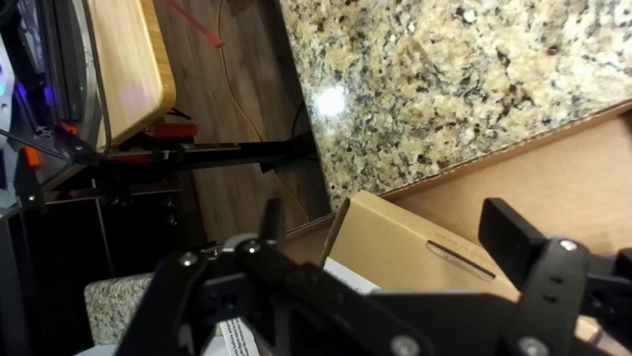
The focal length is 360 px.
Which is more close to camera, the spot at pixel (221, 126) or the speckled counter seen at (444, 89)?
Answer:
The speckled counter seen at (444, 89).
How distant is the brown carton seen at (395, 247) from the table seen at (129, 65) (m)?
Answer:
0.344 meters.
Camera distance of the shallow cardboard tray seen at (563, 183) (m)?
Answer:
0.242 meters.
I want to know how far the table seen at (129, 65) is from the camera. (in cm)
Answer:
39.6 centimeters.
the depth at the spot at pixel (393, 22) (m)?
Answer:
0.297 meters.
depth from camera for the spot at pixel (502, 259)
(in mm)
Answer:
143 millimeters.
